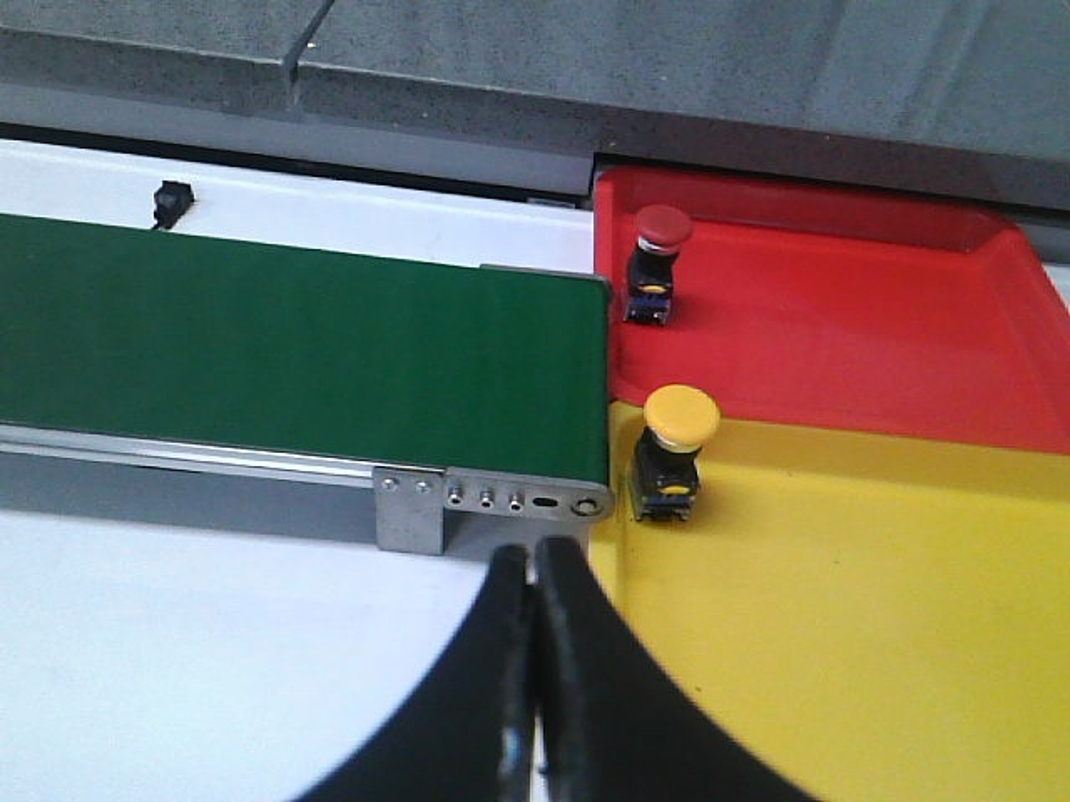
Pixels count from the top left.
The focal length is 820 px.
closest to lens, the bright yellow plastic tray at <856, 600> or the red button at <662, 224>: bright yellow plastic tray
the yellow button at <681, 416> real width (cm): 3.6
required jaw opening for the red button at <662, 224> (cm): 3.4
